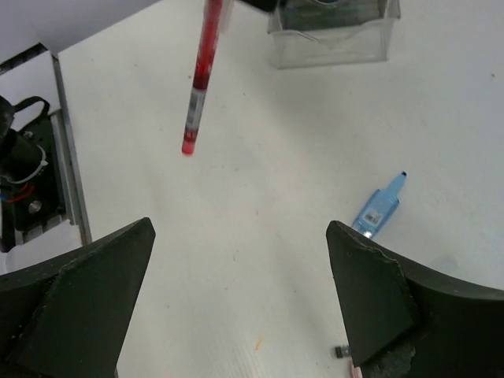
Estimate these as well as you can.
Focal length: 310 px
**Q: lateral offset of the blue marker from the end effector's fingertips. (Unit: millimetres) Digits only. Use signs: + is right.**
138

